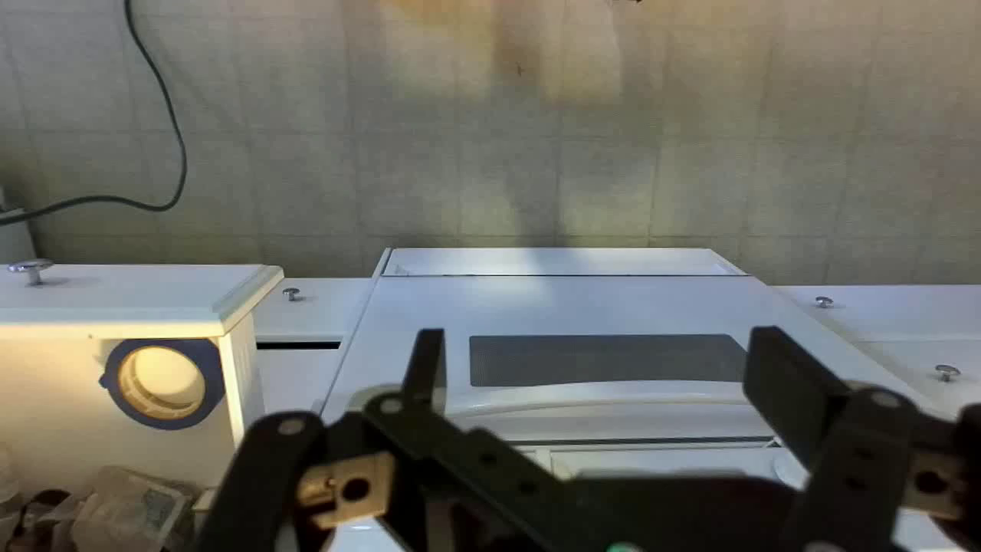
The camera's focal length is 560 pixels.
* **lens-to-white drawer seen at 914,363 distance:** 0.893 metres
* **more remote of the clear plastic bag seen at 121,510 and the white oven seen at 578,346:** The white oven
